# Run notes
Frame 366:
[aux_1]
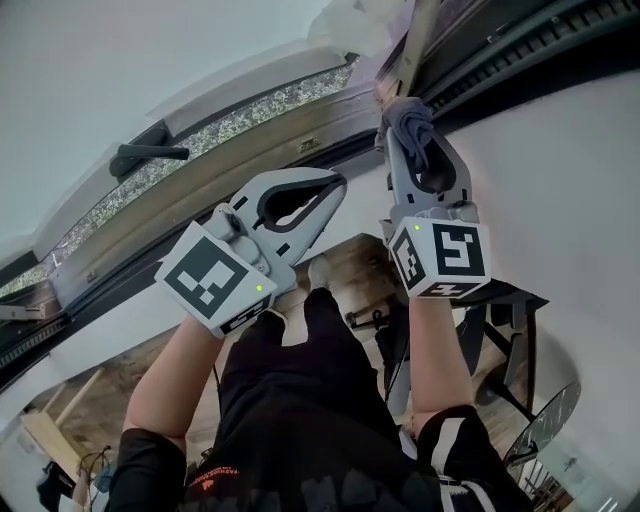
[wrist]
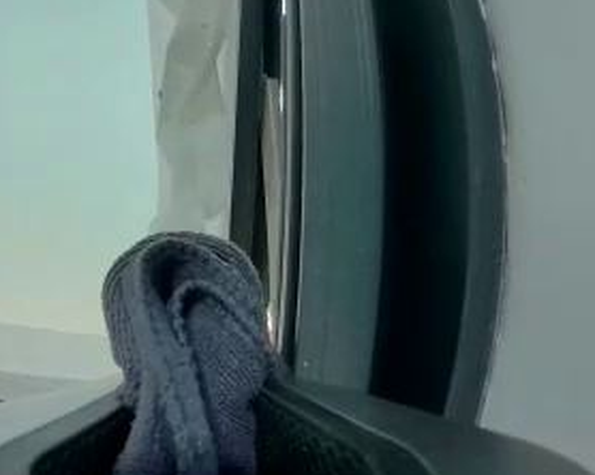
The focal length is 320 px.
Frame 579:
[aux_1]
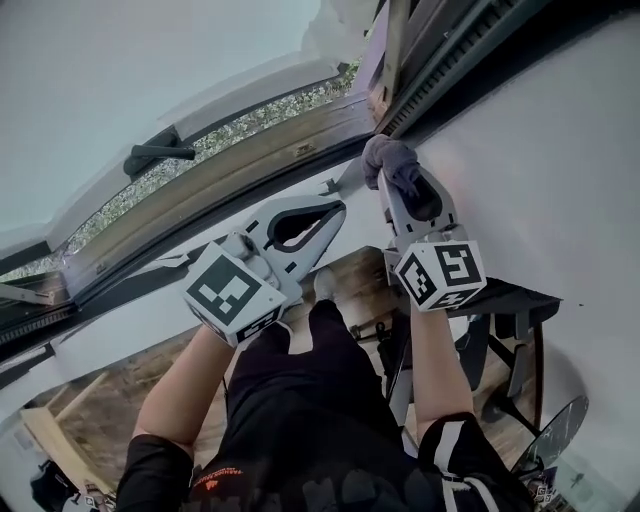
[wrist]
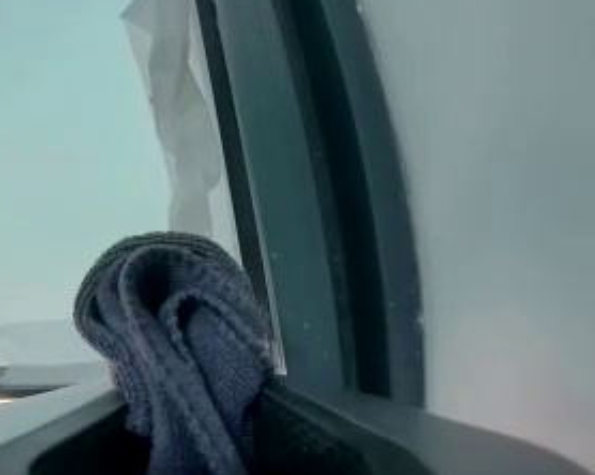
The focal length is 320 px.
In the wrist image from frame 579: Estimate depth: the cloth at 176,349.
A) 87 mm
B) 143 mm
A
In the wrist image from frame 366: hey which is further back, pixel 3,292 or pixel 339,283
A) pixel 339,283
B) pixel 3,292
B
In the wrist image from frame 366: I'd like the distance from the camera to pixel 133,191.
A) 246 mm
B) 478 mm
A
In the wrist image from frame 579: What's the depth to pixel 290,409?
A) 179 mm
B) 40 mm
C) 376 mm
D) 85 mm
D
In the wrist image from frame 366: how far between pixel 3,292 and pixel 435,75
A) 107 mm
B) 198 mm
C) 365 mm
C
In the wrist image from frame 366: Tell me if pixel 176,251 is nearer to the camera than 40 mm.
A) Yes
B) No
B
